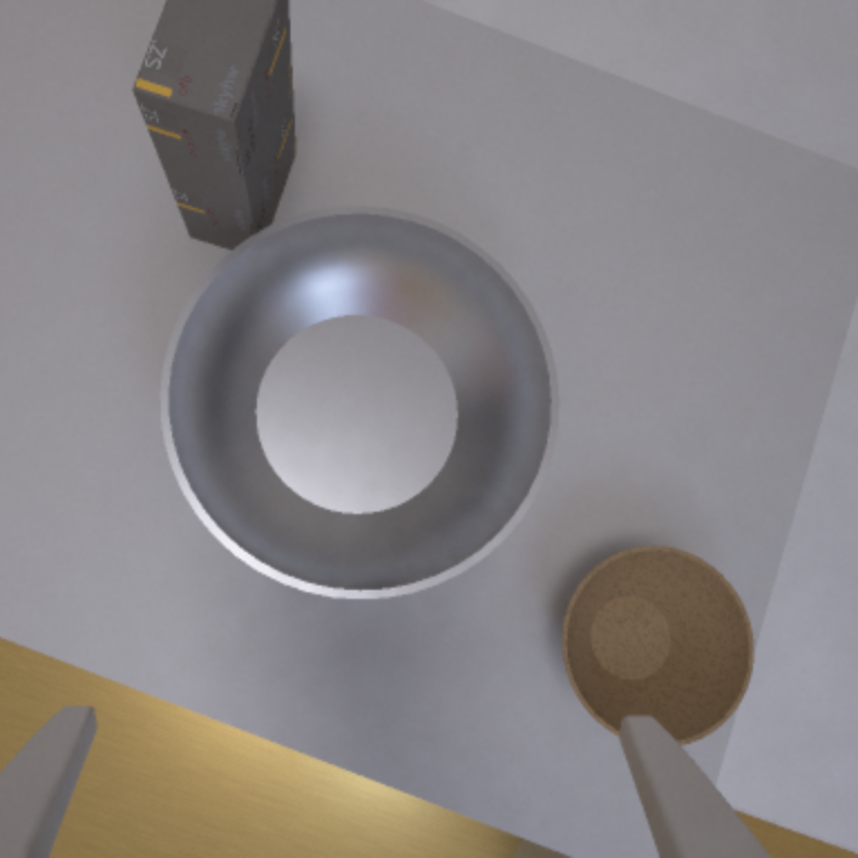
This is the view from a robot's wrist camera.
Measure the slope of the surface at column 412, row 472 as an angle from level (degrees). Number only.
0
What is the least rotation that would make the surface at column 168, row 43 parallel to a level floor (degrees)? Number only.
0
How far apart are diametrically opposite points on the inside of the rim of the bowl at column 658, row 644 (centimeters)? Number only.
8.0
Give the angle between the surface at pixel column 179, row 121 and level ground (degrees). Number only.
90
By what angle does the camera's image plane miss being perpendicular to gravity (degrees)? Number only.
12
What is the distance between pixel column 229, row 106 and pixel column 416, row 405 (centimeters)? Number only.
16.8
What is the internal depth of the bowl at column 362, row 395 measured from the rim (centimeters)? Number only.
4.2
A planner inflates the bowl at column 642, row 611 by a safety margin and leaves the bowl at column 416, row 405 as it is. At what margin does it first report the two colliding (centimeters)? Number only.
4.0
